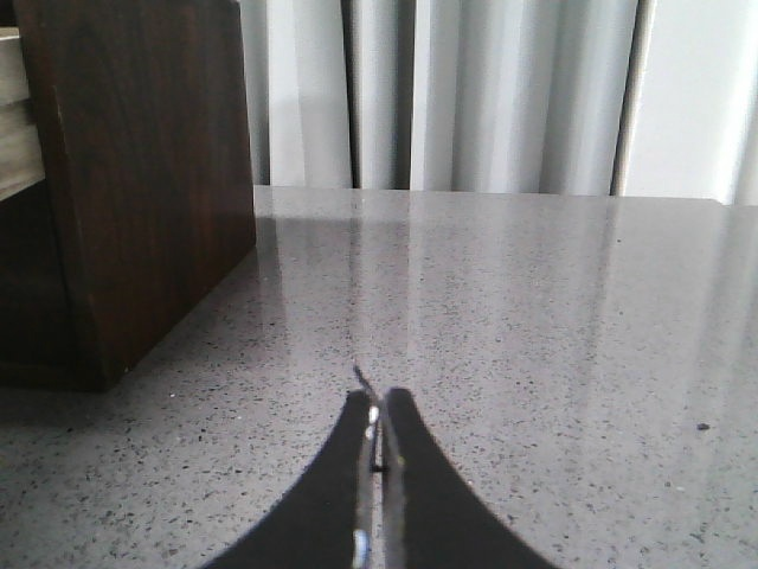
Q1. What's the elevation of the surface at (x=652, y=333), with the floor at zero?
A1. About 0.0 inches

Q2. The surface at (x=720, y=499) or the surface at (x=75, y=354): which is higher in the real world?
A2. The surface at (x=75, y=354)

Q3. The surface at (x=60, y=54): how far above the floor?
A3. About 6.5 inches

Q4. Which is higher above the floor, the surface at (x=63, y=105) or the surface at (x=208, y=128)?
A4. The surface at (x=63, y=105)

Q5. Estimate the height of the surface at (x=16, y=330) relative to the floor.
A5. About 1.4 inches

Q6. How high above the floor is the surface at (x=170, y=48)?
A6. About 6.6 inches

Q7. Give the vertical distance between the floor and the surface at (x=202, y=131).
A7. About 4.6 inches

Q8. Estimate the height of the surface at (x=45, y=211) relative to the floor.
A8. About 3.9 inches

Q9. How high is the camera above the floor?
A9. About 6.7 inches

